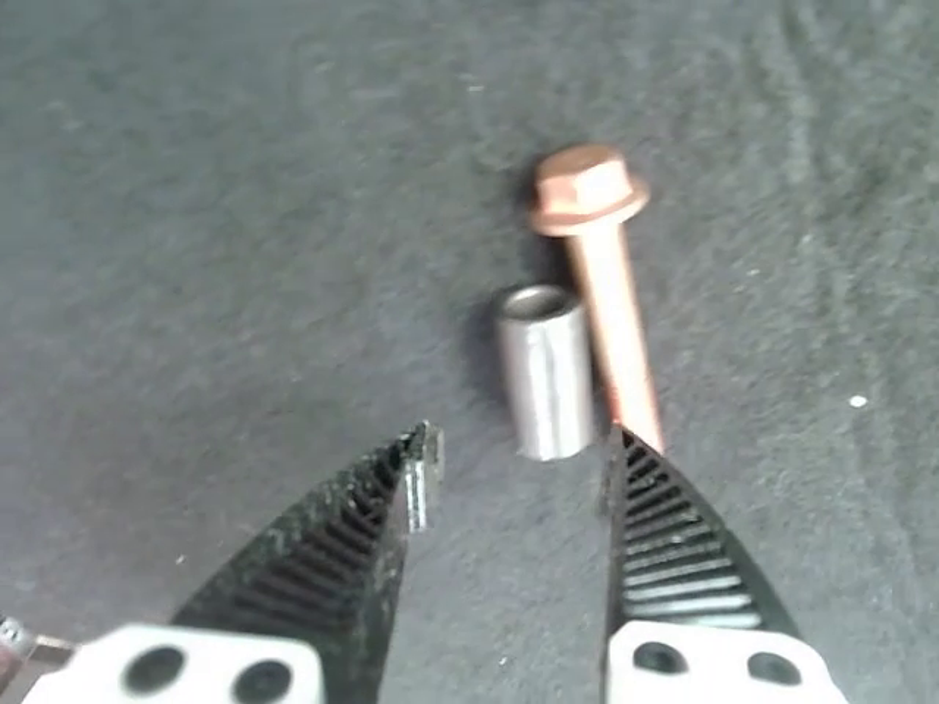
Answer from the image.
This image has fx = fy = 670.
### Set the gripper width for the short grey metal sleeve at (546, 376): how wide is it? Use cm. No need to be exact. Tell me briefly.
About 2 cm across.

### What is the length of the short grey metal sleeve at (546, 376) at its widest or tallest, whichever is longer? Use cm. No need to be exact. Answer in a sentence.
It's about 4 cm long.

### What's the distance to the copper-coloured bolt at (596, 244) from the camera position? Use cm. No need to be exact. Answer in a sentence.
The copper-coloured bolt at (596, 244) sits about 14 cm away.

